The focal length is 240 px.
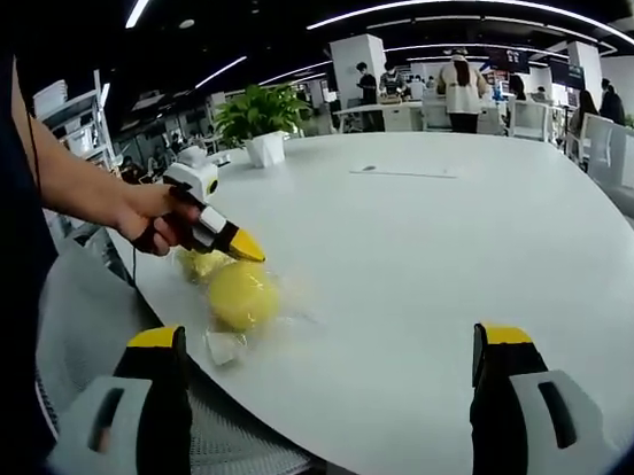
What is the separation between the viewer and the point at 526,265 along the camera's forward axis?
8.78 inches

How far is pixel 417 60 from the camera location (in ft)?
15.737

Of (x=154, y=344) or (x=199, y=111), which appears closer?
(x=154, y=344)

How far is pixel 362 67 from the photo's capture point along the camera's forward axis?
4.384 meters

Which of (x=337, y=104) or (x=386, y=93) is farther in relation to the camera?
(x=337, y=104)

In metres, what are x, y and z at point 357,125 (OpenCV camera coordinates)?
(0.710, -1.984, 3.928)

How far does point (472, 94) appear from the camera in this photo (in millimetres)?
1805

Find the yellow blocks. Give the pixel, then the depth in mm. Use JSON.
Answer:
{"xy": [242, 294], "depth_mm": 254}

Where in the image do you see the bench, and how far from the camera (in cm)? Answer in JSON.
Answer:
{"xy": [443, 250], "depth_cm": 29.7}

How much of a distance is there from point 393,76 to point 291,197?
4141mm

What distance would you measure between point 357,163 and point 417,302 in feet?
1.783

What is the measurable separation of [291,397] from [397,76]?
4597 millimetres

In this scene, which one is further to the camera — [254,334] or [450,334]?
[254,334]

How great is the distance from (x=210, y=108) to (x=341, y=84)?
137.70 inches

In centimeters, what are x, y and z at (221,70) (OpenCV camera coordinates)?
(-236.0, -390.8, 441.8)

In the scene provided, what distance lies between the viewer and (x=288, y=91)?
79.4 centimetres

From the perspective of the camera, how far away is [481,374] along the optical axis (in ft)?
0.209

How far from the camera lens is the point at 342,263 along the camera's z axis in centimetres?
32.8

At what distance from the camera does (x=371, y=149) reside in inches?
32.07
